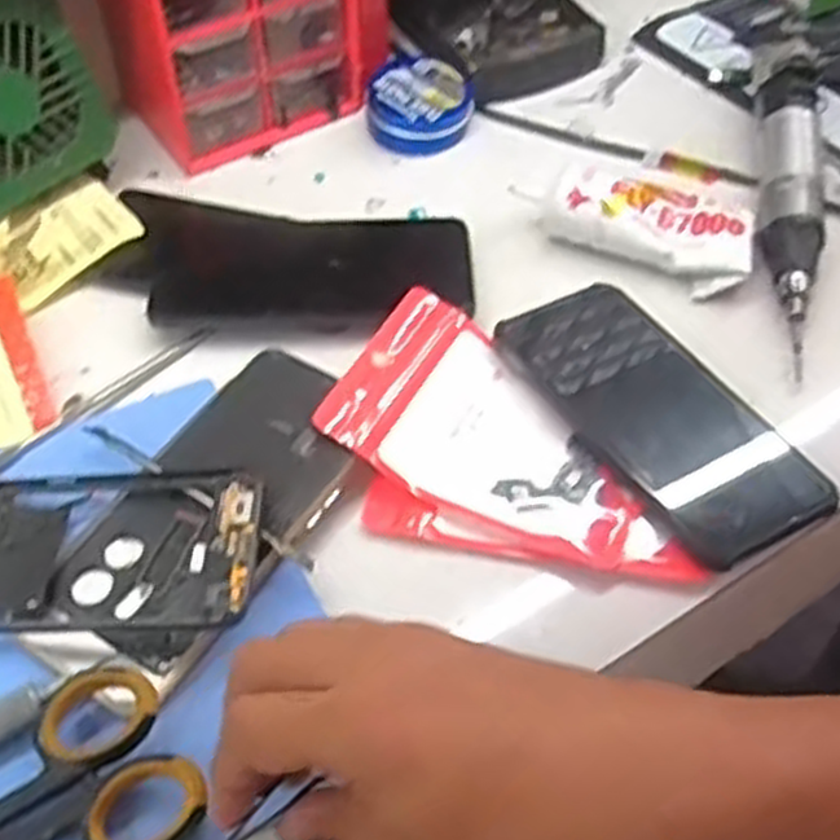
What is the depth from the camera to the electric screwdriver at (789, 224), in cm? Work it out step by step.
Edge pixels: (795, 66), (793, 382)
Real span parallel to the image plane ≈ 16.6 cm
Apparent span = √((795 − 793)² + (382 − 66)²) = 316 px
Focal length ≈ 1010 px
Distance = focal length × real span ÷ apparent span = 1010 × 16.6 ÷ 316 = 53.1 cm
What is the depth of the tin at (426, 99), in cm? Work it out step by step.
Edge pixels: (366, 103), (475, 103)
Real span parallel to the image plane ≈ 6.6 cm
Apparent span = 475 − 366 = 109 px
Distance = focal length × real span ÷ apparent span = 1010 × 6.6 ÷ 109 = 61.2 cm
